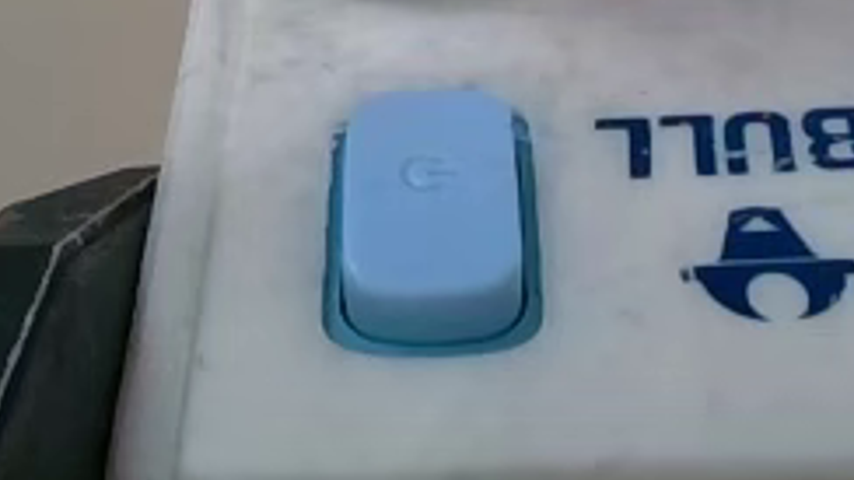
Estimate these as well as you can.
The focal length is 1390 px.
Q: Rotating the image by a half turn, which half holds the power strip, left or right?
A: left
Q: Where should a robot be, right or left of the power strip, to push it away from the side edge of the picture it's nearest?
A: right
